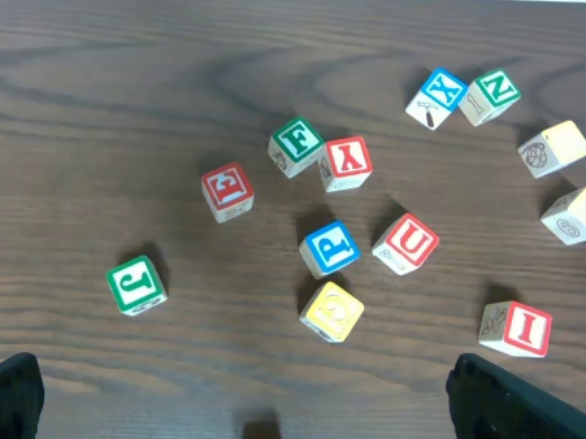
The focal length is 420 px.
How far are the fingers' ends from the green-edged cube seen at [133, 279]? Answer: 202 millimetres
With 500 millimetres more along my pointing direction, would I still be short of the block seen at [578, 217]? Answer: no
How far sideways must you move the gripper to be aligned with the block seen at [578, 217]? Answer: 249 millimetres right
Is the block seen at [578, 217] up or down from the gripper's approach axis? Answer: down
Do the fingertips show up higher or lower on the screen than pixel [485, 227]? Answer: lower
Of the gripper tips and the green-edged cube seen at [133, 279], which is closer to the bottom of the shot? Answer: the gripper tips
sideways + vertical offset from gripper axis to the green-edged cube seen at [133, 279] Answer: 73 millimetres left and 83 millimetres down
